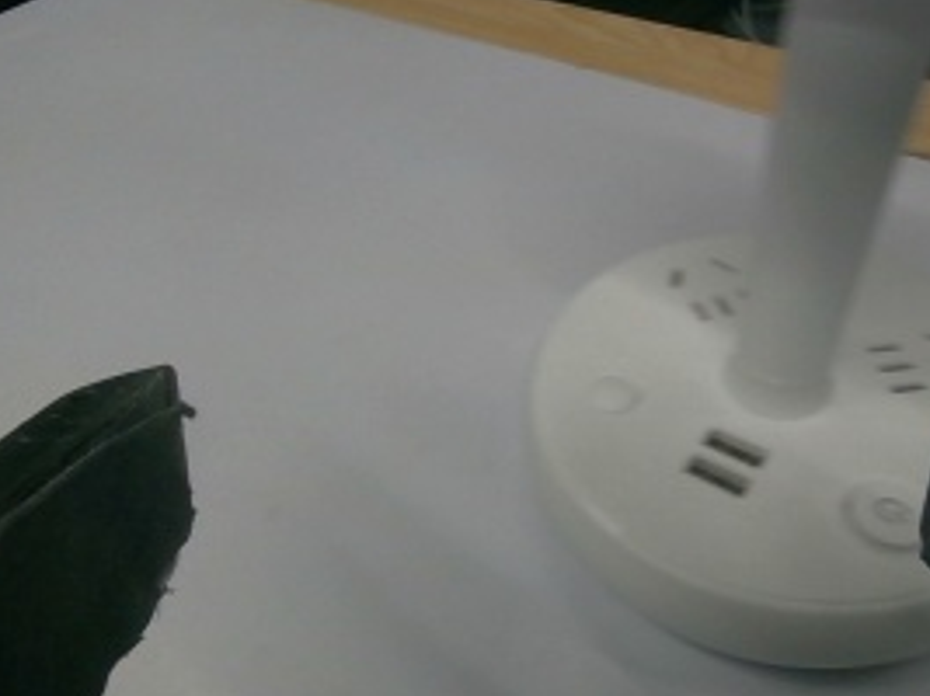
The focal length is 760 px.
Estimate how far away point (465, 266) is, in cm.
26.8
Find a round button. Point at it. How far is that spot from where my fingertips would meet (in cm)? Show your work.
Where the fingertips would meet: at (536, 398), depth ≈ 11.2 cm
Round button: at (879, 502), depth ≈ 15.3 cm
Forward = object depth - fingertip depth = 15.3 - 11.2 = 4.1 cm
Right of the fingertips ≈ 7.3 cm
Down from the fingertips ≈ 2.4 cm
Distance = sqrt(forward^2 + right^2 + down^2) = sqrt(4.1^2 + 7.3^2 + 2.4^2) = 8.7 cm
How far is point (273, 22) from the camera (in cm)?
44.1
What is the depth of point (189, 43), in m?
0.43
